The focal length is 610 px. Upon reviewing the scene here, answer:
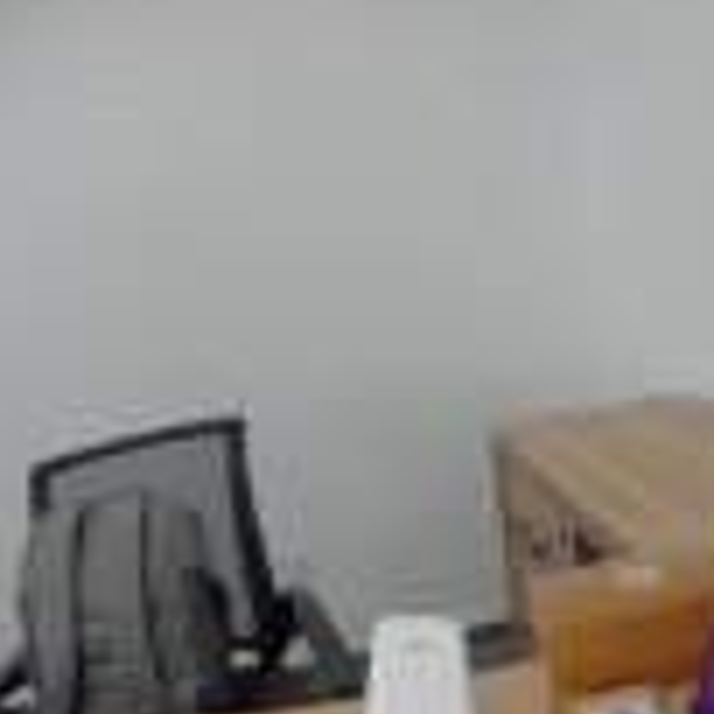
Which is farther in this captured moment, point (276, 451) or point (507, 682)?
point (276, 451)

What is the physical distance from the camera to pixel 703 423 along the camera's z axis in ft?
3.069

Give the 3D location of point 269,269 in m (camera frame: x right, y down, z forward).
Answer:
(-0.209, -0.216, 1.455)

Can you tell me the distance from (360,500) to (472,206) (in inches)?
31.14

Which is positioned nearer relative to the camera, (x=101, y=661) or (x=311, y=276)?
(x=101, y=661)

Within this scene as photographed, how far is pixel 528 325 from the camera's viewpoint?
1521 millimetres

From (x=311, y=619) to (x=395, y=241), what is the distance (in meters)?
0.952

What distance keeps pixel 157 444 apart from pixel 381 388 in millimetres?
663

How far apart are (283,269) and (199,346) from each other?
0.269m

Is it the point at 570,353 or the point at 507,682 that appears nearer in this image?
the point at 507,682

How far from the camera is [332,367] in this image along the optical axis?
148.9 cm

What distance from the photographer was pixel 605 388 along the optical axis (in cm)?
152.8

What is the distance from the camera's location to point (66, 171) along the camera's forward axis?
137.8cm

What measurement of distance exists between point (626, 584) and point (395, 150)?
128.4 cm

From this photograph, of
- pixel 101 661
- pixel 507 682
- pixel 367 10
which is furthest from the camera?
pixel 367 10

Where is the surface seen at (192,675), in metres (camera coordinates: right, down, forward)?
(-0.243, 0.430, 0.755)

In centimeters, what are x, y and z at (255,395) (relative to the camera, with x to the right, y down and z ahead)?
(-24.6, 8.6, 147.6)

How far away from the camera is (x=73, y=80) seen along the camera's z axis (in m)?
1.353

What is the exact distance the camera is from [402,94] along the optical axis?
143.8 centimetres

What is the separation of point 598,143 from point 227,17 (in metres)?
0.976

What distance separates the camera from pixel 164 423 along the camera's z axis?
1460mm

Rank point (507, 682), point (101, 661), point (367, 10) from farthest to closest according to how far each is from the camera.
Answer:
point (367, 10) → point (101, 661) → point (507, 682)

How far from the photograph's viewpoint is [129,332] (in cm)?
143.4
